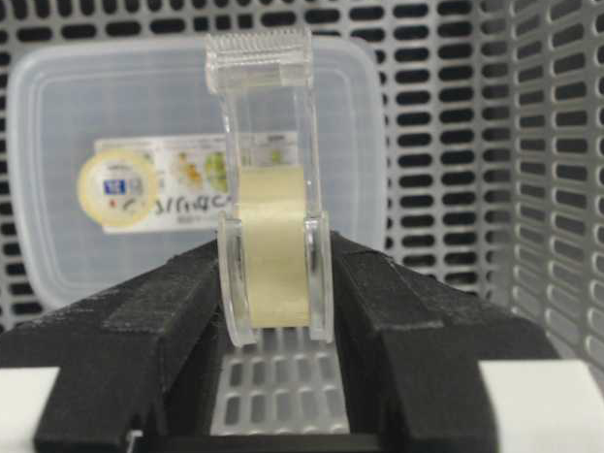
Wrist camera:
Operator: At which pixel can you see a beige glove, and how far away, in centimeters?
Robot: I don't see the beige glove anywhere in the frame.
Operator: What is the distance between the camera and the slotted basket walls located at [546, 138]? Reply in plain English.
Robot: Seen from the camera, the slotted basket walls located at [546, 138] lies at a depth of 37.5 centimetres.
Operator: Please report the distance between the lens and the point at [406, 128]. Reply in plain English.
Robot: The camera is separated from the point at [406, 128] by 42.5 centimetres.
